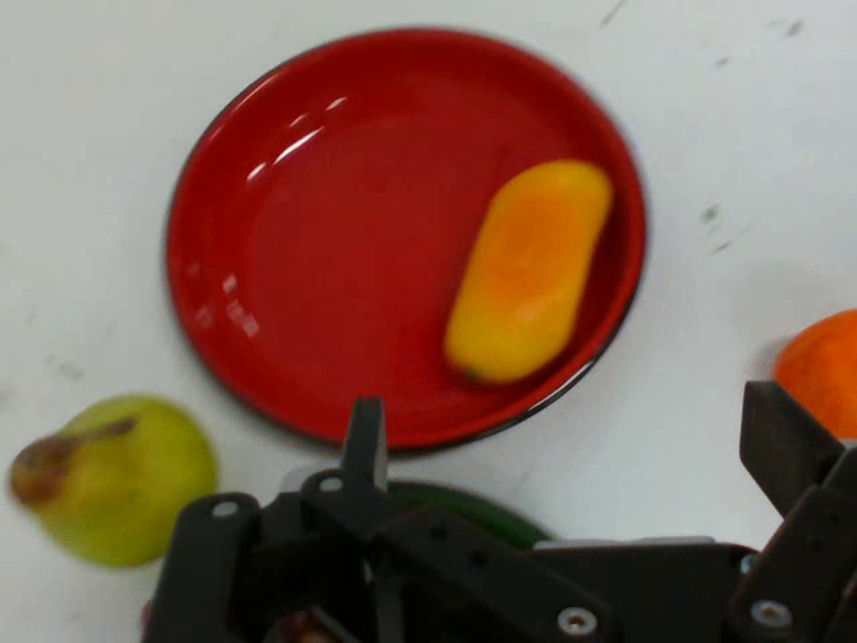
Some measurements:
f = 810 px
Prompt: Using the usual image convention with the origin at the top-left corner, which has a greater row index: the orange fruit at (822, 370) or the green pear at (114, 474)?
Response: The green pear

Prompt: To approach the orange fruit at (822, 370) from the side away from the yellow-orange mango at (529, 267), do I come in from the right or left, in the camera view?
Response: Right

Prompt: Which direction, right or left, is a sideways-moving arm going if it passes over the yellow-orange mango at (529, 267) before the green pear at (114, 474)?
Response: Left

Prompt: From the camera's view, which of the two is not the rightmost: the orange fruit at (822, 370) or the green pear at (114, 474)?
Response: The green pear

